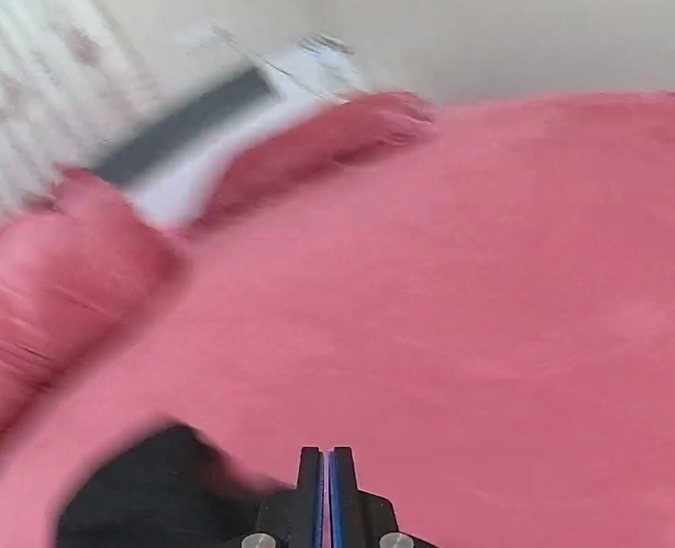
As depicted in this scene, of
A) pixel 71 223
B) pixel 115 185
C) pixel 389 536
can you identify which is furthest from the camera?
pixel 115 185

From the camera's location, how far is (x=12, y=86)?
117.0cm

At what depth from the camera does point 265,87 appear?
70.18 inches

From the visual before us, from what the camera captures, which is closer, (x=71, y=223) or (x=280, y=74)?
(x=71, y=223)

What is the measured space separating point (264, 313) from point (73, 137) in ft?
4.420

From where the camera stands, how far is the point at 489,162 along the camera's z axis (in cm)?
69.7

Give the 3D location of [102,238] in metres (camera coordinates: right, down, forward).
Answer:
(-0.541, -0.100, 0.878)

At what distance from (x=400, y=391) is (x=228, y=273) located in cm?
54.5

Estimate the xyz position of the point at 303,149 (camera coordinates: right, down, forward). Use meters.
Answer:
(-0.087, -0.328, 1.078)

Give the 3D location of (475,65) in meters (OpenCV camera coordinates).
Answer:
(0.532, -0.832, 1.458)

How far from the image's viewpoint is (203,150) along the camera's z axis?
5.409ft

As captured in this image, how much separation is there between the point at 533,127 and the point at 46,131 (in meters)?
1.617

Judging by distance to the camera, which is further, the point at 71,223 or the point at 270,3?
the point at 270,3

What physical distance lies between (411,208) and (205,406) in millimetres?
431

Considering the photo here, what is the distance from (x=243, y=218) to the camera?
111.5 cm

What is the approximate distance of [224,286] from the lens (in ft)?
2.546

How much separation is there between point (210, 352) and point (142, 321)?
348mm

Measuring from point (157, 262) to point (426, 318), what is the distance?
687 mm

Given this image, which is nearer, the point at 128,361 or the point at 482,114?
the point at 128,361

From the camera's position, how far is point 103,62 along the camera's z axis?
1397 mm

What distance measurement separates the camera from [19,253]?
34.09 inches

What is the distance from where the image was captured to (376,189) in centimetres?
82.6

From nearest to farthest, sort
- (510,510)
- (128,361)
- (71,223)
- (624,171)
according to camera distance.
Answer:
(510,510)
(624,171)
(128,361)
(71,223)
